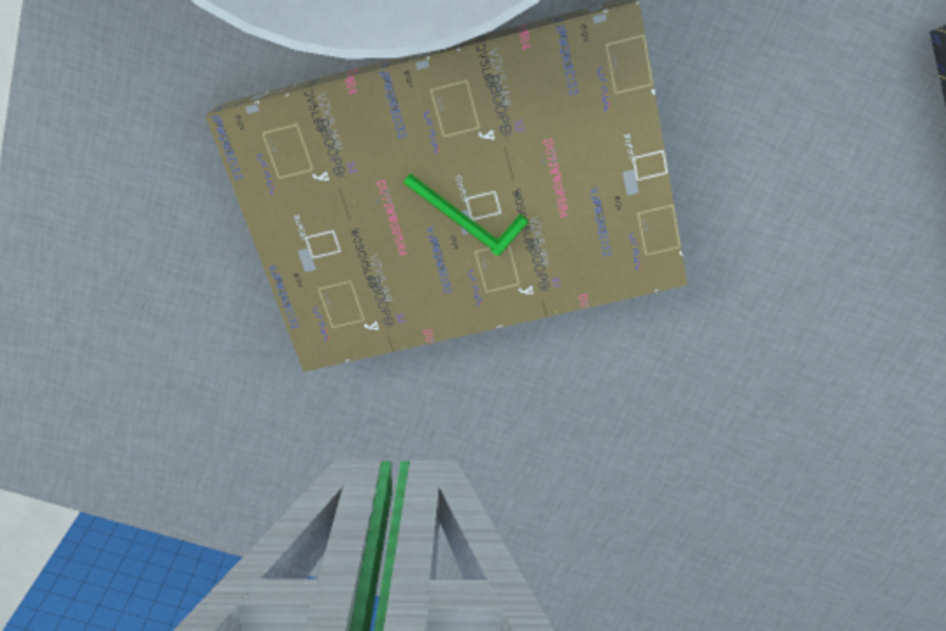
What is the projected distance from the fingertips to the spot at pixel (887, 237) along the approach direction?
30.8 cm.
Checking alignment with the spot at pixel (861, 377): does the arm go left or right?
Right.
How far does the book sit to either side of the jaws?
0.8 cm right.
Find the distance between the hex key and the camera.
38.2 cm.
